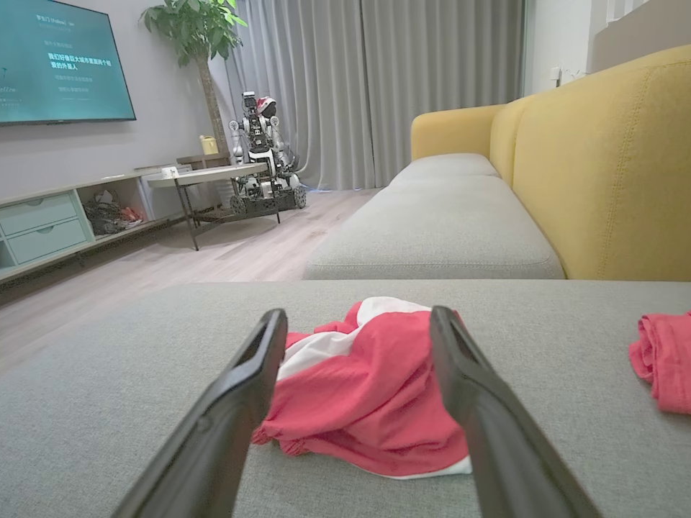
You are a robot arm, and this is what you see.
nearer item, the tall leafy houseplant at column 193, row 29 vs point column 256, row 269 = point column 256, row 269
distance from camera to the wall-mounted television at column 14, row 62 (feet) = 6.5
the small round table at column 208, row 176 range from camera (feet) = 7.4
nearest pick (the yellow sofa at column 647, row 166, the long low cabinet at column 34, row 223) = yellow sofa
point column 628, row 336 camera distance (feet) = 1.1
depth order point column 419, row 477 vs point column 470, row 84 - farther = point column 470, row 84
